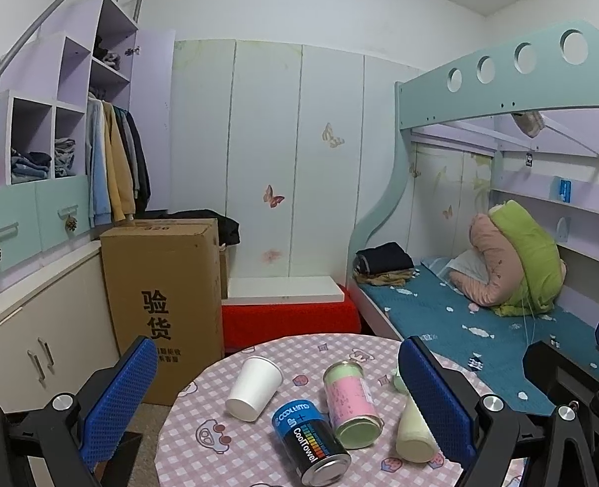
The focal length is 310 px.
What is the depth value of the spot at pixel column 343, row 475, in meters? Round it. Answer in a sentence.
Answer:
The spot at pixel column 343, row 475 lies at roughly 0.30 meters from the camera.
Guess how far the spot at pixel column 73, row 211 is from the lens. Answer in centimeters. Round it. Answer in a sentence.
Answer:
Along the camera's viewing axis, the spot at pixel column 73, row 211 is 92 centimeters out.
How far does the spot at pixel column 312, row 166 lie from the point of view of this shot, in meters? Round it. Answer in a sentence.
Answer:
Along the camera's viewing axis, the spot at pixel column 312, row 166 is 1.75 meters out.
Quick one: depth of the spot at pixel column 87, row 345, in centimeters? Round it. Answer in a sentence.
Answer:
The depth of the spot at pixel column 87, row 345 is 85 centimeters.
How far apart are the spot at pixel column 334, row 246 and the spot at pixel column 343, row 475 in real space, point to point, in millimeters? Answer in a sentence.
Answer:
distance from the spot at pixel column 334, row 246 to the spot at pixel column 343, row 475 is roughly 1622 millimeters
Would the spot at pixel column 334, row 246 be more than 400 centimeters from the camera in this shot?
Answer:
no
